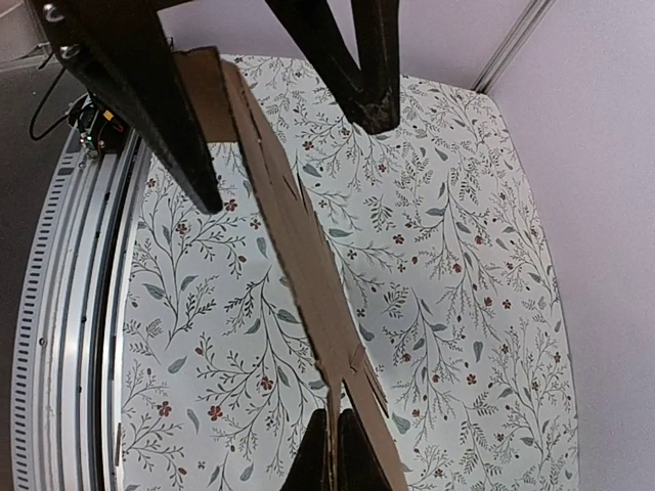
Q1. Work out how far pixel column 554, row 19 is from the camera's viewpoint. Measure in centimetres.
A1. Approximately 50.5 cm.

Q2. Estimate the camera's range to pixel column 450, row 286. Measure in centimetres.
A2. Approximately 50.3 cm.

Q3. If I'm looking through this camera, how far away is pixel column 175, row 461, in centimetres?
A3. Approximately 33.2 cm.

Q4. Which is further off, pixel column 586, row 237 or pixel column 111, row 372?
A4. Pixel column 586, row 237.

